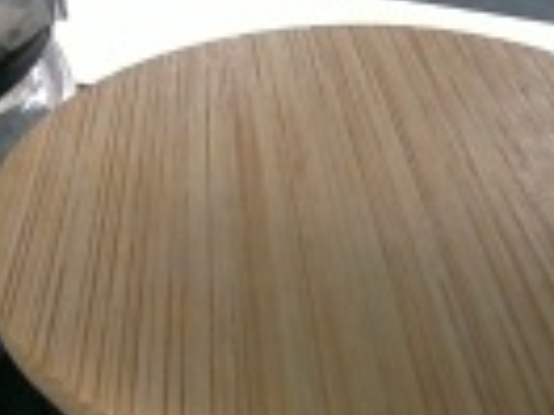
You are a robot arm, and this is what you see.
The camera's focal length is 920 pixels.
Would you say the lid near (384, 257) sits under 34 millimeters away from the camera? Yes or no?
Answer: No
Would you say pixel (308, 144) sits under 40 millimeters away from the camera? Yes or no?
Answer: No
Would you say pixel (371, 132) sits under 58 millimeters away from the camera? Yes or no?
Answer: No
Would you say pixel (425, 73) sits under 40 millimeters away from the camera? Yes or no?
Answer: No
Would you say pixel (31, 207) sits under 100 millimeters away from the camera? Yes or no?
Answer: Yes
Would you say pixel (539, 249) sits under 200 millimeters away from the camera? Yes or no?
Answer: Yes
